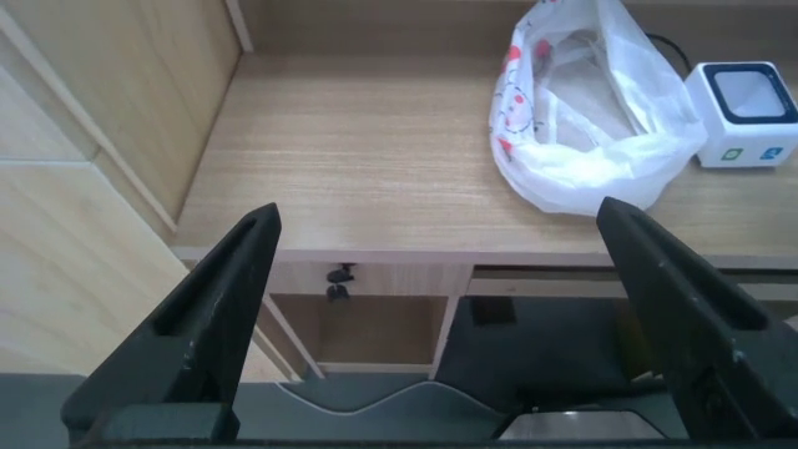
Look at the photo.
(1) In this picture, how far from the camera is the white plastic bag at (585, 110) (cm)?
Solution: 53.2cm.
